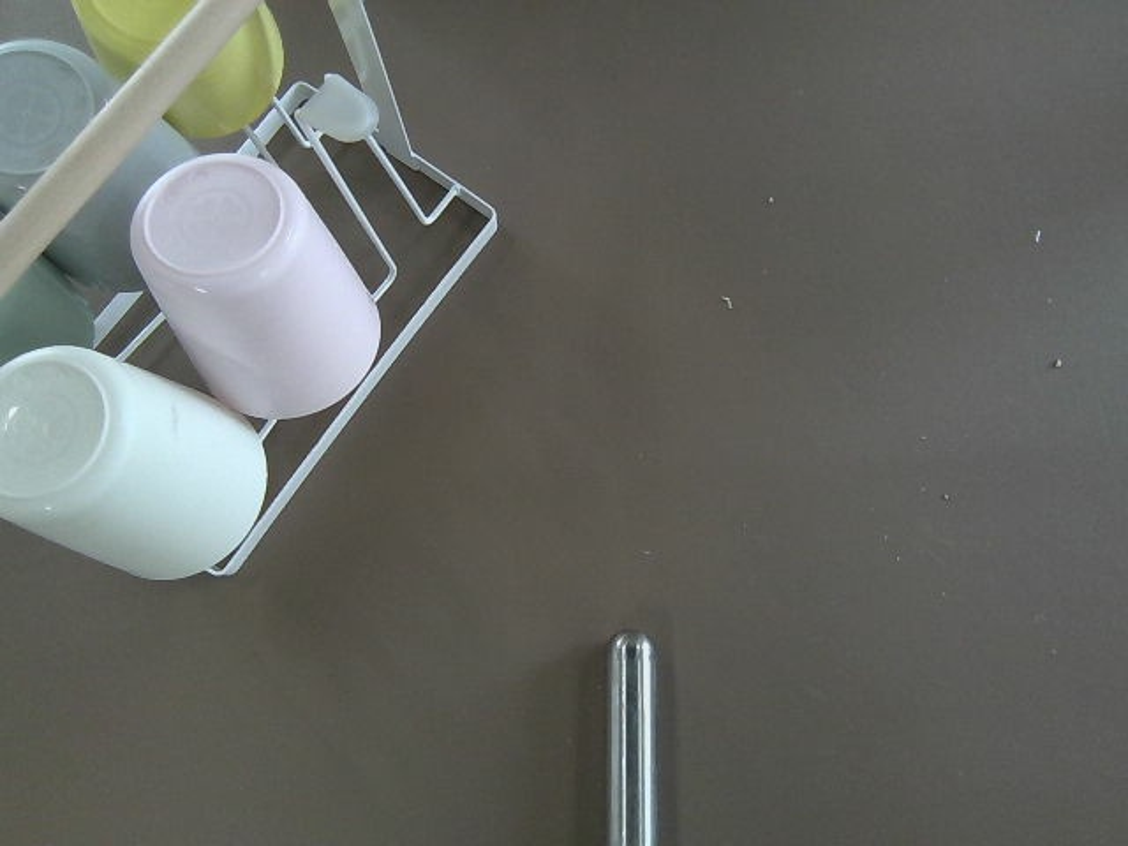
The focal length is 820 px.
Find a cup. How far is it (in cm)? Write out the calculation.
Pixel: (127, 466)
Opposite edges: (83, 554), (155, 376)
Apparent size = sqrt((155 - 83)**2 + (554 - 376)**2) = 192 px
Real size ~ 6.5 cm
Depth = focal length * real size / apparent size = 820 * 6.5 / 192 = 27.8 cm
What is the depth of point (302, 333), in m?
0.292
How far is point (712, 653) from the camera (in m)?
0.404
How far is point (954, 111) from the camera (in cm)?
46.0
